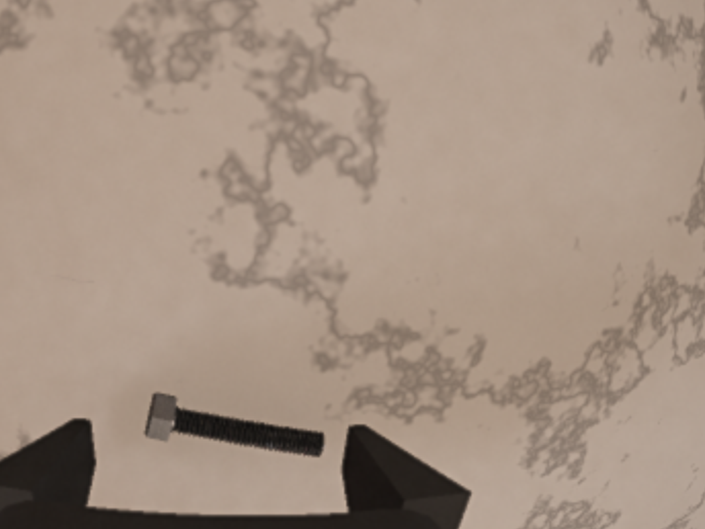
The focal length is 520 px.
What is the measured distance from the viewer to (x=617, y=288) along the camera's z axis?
0.168 metres

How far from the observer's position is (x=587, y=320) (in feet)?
0.551

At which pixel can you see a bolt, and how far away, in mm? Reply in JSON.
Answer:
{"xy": [228, 429], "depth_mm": 136}

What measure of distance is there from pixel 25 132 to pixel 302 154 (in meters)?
0.069

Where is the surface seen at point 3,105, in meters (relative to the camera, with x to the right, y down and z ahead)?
(-0.083, -0.039, 0.102)

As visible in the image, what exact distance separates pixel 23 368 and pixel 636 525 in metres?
0.289

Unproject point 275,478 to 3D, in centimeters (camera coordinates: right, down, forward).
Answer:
(-2.2, 6.8, 15.7)

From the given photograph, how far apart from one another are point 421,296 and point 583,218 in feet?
0.192

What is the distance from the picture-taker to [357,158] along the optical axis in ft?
0.426

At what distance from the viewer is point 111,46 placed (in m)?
0.105

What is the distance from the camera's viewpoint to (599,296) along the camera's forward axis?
0.166 metres

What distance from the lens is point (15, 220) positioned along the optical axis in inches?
4.40

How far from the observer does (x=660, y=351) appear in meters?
0.186

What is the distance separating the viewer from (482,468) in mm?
178

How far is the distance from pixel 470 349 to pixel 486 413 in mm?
27
